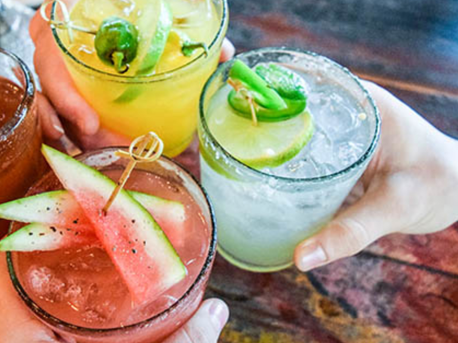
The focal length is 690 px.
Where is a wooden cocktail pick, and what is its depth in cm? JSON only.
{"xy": [136, 155], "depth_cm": 25.8}
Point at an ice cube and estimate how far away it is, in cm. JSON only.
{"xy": [103, 6], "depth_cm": 36.1}
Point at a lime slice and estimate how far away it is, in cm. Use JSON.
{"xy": [148, 43], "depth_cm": 32.5}
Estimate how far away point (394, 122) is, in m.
0.341
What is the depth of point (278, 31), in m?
0.476
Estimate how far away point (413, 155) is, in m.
0.338
